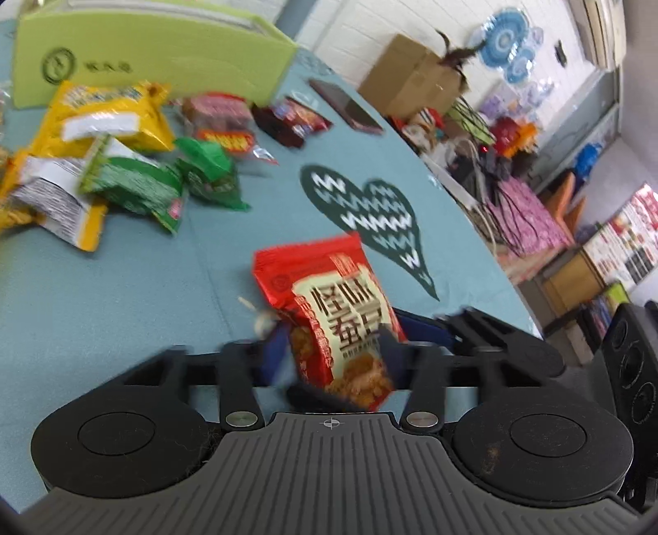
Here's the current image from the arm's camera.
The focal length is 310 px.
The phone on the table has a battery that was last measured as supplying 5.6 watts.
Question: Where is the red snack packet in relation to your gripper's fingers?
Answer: The red snack packet is between the gripper's fingers.

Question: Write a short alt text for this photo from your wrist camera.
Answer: A gripper reaches around a red snack packet on a blue-covered table, with more colorful packets and a green box behind it.

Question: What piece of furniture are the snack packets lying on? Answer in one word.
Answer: Table

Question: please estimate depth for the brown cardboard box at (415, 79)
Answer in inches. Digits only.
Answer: 29.1

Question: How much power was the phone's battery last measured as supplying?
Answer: 5.6 watts

